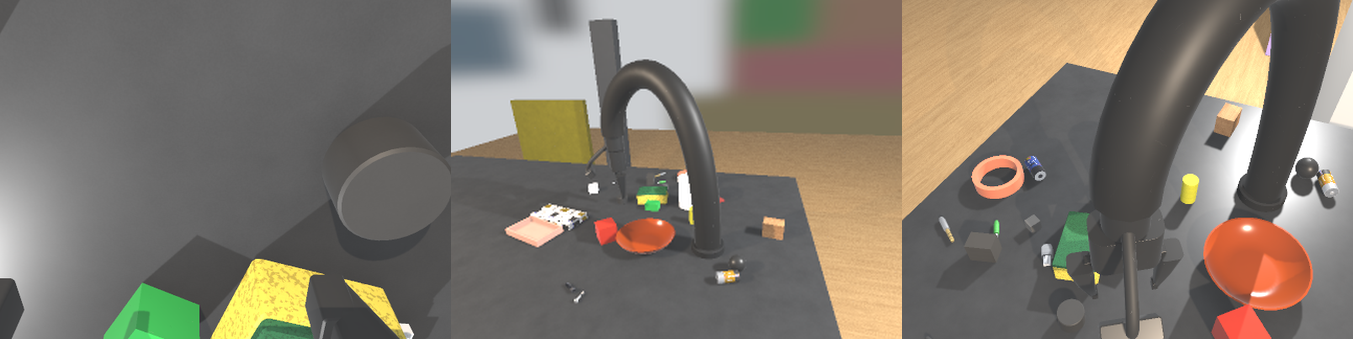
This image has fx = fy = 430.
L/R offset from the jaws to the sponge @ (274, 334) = 38 mm right
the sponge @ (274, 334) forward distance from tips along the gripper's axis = 32 mm
